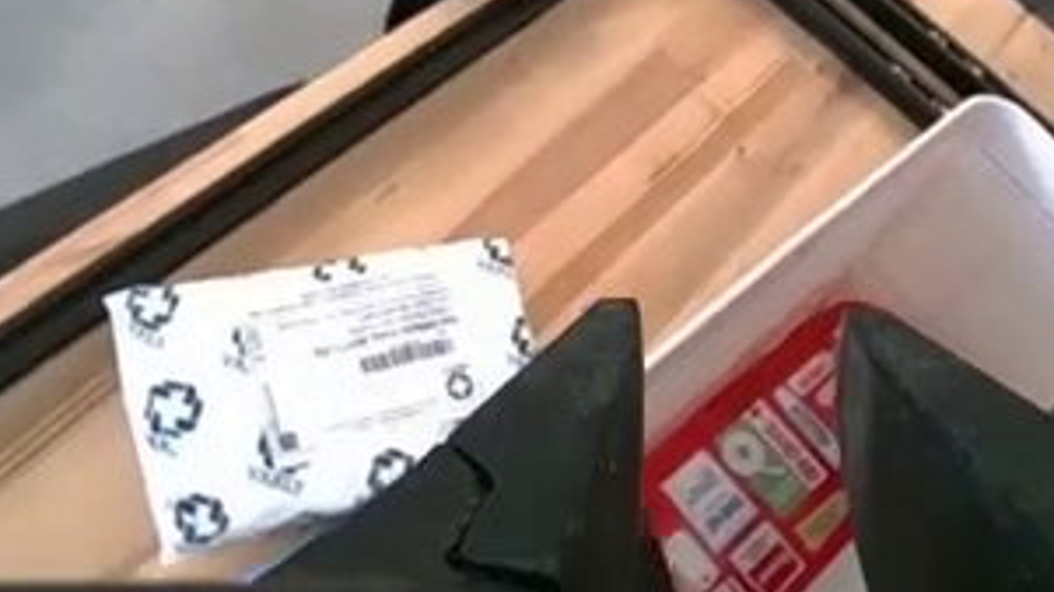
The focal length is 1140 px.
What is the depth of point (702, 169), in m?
0.68
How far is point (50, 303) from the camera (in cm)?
49.1
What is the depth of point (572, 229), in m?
0.62
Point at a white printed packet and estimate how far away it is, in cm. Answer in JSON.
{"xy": [306, 369], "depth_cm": 48.3}
